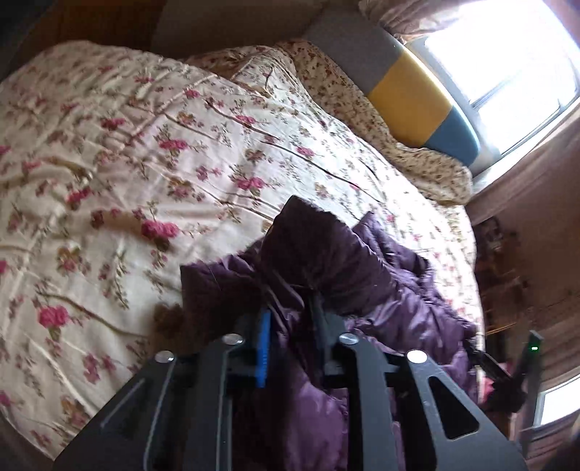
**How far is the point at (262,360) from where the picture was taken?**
7.1 centimeters

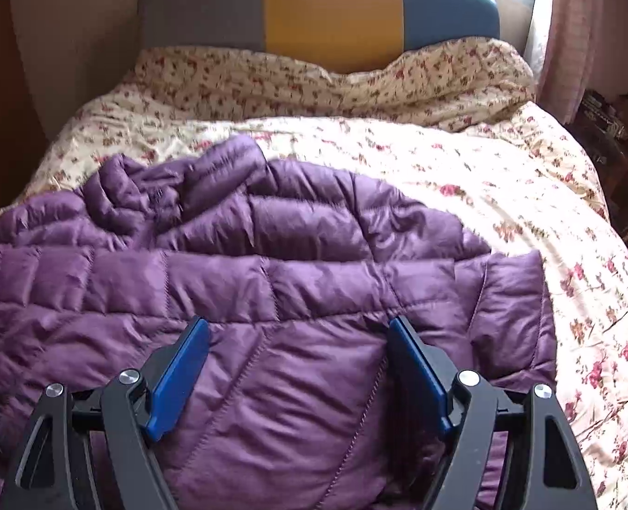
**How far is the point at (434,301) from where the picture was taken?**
13.9 centimeters

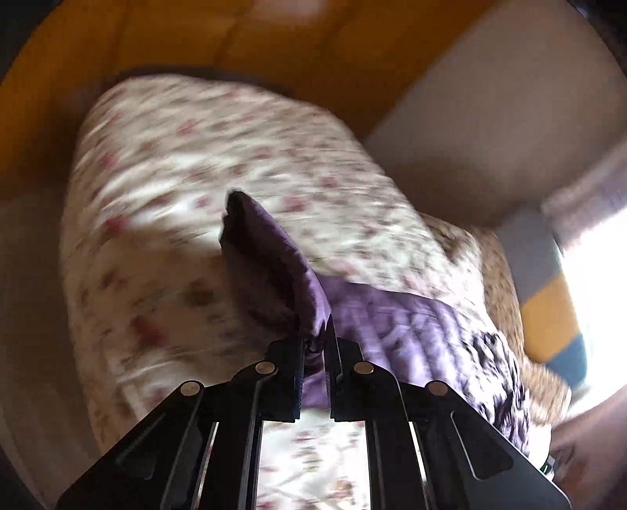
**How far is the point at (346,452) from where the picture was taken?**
17.5 centimeters

